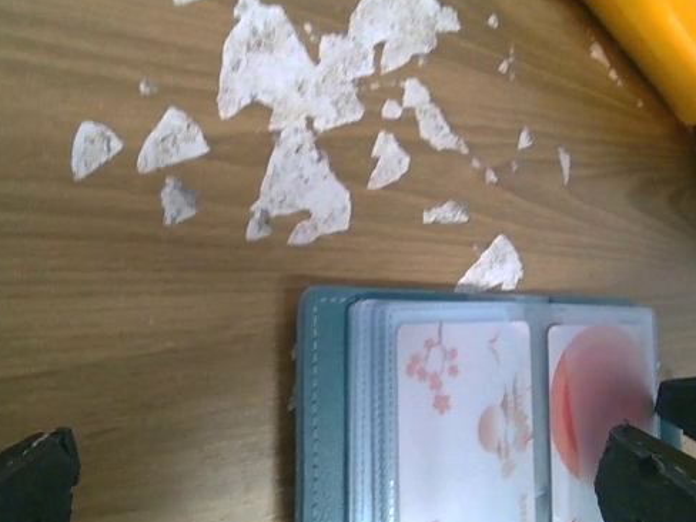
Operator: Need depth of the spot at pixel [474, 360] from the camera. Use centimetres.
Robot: 15.5 cm
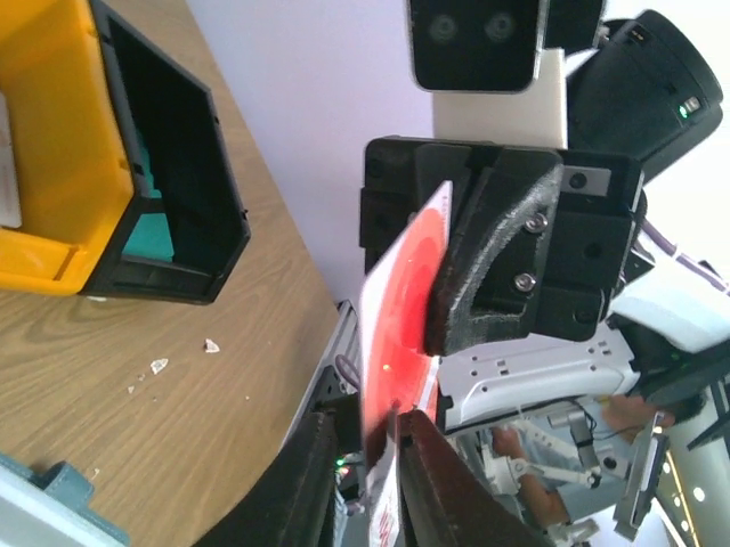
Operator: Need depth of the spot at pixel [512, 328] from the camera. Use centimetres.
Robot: 14.8 cm
